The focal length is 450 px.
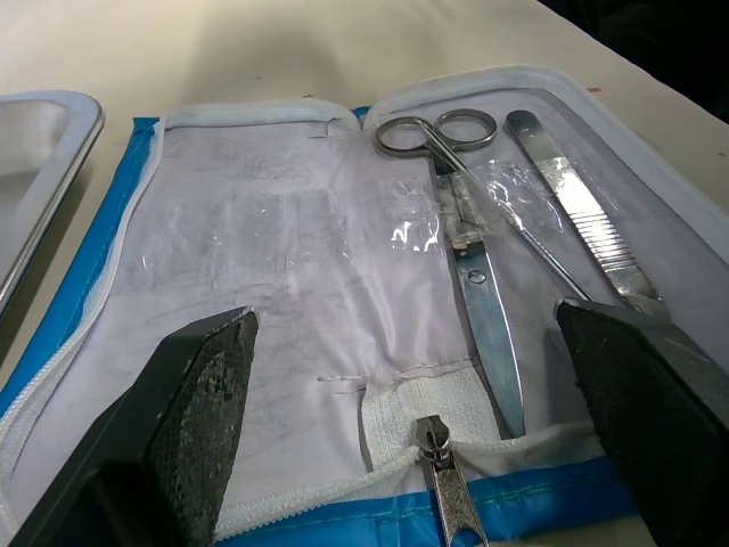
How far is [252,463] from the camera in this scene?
92 mm

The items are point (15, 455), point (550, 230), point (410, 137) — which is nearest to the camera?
point (15, 455)

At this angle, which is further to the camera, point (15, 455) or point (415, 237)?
point (415, 237)

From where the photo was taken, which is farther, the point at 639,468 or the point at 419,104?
the point at 419,104

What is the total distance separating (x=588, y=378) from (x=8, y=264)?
0.473 feet

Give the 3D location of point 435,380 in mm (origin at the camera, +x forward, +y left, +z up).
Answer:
(101, -15, -25)

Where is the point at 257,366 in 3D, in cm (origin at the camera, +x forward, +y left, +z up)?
(10.8, 2.6, -2.3)

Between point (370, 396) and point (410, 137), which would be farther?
point (410, 137)

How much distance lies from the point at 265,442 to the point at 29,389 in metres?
0.058

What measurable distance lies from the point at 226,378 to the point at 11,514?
53mm

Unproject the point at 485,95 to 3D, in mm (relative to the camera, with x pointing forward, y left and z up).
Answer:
(192, -51, 76)

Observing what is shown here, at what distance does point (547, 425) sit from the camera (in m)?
0.091

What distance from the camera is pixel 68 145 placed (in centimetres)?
15.7

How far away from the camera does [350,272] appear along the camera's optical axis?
125 mm

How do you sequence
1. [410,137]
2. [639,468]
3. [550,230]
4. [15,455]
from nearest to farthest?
[639,468], [15,455], [550,230], [410,137]

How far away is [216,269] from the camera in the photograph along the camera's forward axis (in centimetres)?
13.0

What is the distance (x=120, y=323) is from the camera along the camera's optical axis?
11.8cm

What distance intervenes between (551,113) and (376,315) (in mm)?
121

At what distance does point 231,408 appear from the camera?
80 millimetres

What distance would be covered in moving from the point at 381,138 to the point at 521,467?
0.408 ft

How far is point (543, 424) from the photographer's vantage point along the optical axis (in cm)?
9.2

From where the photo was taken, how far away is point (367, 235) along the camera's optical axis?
13.5 cm

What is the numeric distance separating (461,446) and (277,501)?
0.038 metres
